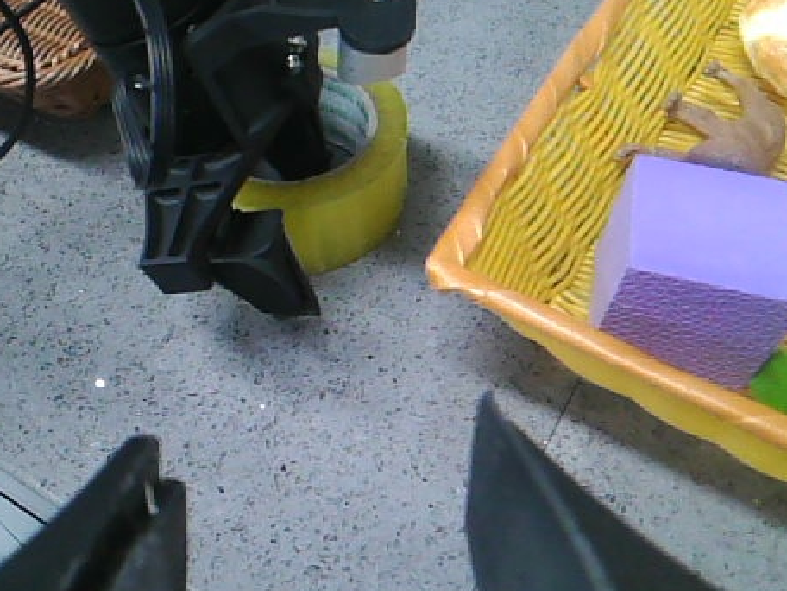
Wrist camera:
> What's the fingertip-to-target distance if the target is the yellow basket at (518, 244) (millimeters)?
243
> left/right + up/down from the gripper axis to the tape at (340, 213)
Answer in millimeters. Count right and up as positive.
[11, -42]
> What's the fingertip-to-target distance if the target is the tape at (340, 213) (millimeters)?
264
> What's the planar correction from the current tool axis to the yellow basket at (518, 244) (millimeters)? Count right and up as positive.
[82, -44]
